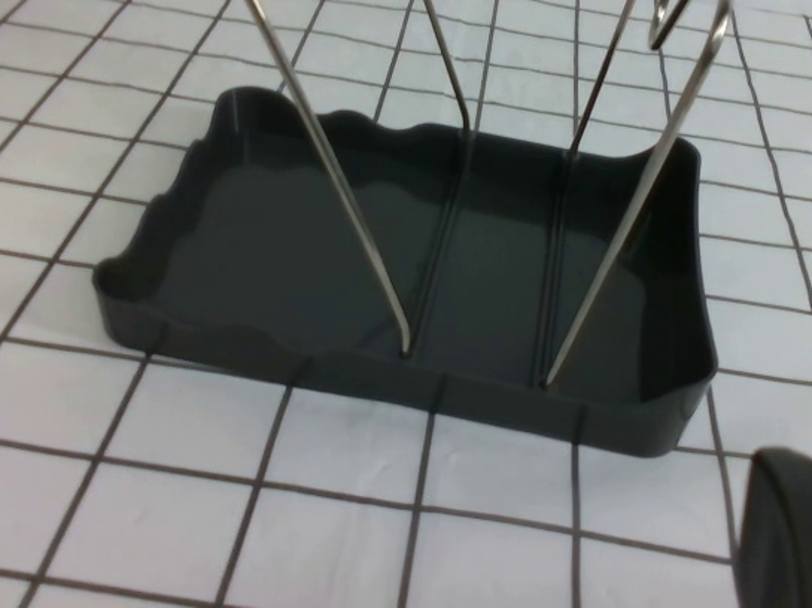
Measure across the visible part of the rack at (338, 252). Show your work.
Actual span ≈ 22.9 cm
Opposite edges: (189, 153), (696, 175)
Apparent span = sqrt((696 - 189)^2 + (175 - 153)^2) = 507 px
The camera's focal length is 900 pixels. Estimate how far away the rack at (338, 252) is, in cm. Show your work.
Depth = focal length * actual span / apparent span = 900 * 22.9 / 507 = 40.7 cm
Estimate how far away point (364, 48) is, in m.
0.51
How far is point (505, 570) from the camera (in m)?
0.29
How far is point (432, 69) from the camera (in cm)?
50.0
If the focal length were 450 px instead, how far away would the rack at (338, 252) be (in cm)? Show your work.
Depth = focal length * actual span / apparent span = 450 * 22.9 / 507 = 20.3 cm
